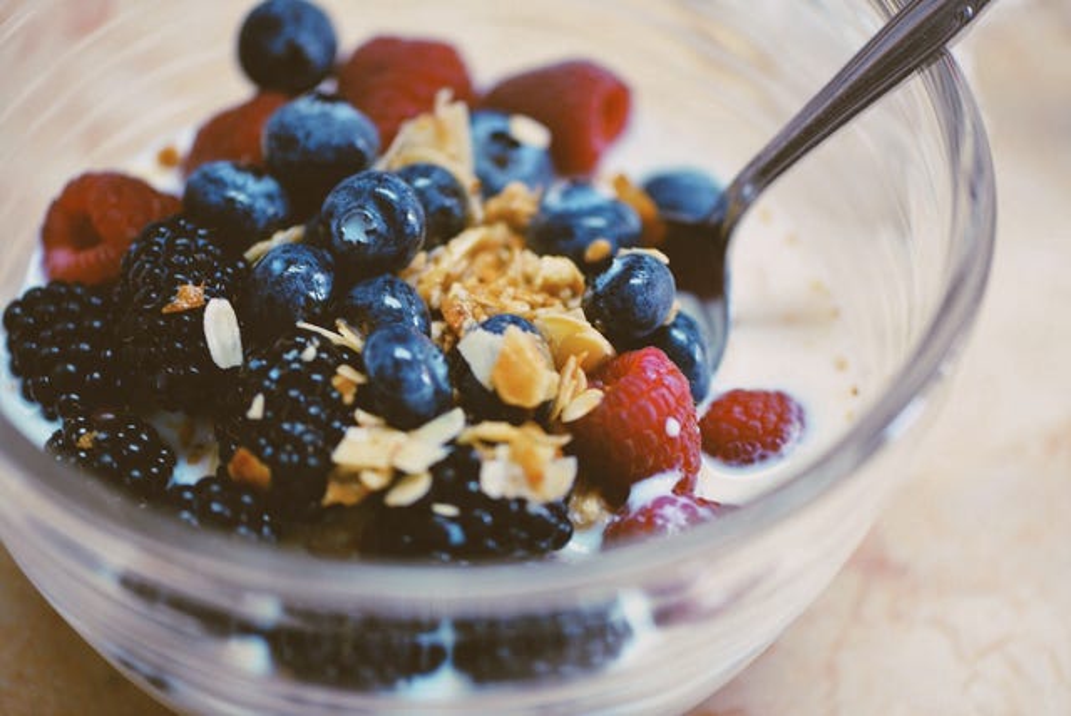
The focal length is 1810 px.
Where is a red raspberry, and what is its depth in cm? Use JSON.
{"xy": [638, 424], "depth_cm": 25.5}
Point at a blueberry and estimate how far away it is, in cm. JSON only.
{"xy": [318, 146], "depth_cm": 28.3}
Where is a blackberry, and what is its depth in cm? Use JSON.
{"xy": [466, 521], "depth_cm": 23.8}
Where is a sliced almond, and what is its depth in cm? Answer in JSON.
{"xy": [574, 340], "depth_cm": 26.6}
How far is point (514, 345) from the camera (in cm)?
25.3
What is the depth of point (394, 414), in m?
0.244
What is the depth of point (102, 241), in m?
0.290
